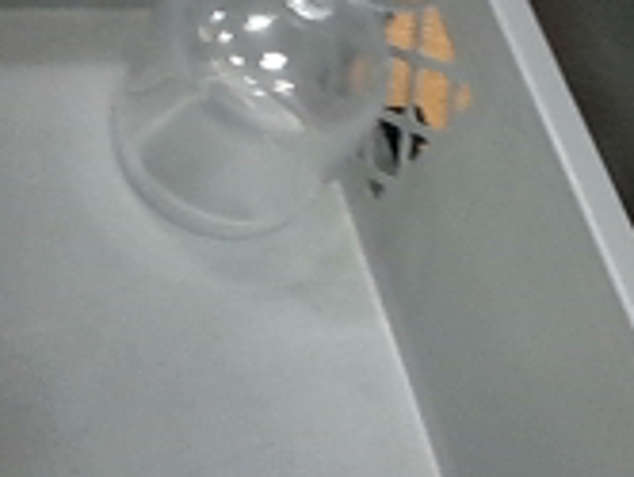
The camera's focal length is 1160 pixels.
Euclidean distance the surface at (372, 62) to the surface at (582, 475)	0.15m
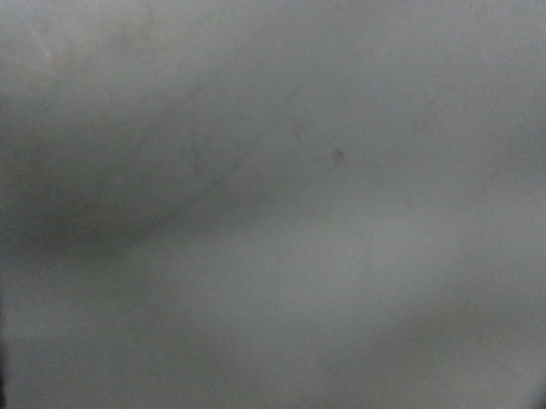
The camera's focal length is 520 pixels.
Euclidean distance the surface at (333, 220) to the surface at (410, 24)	0.03m
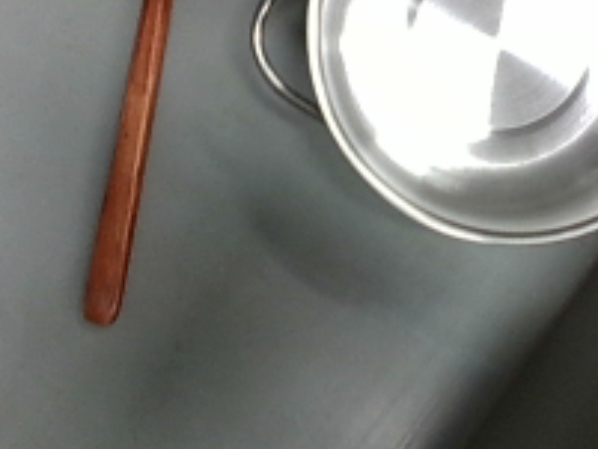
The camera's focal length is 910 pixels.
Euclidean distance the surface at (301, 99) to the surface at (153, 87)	0.05m
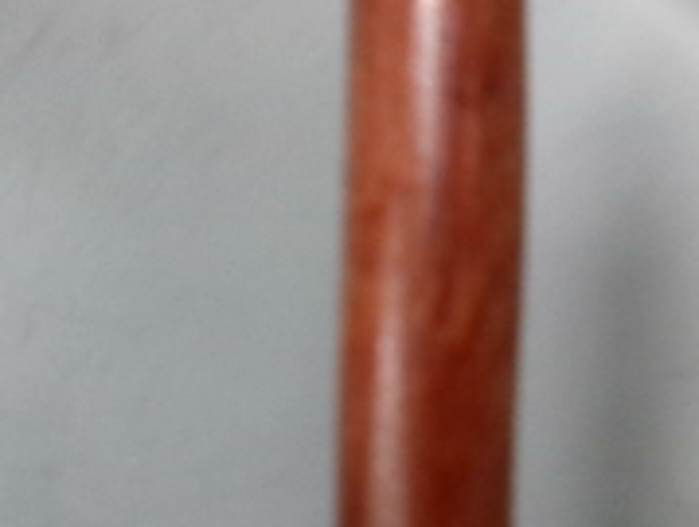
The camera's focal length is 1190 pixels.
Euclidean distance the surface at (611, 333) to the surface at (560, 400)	0.01m
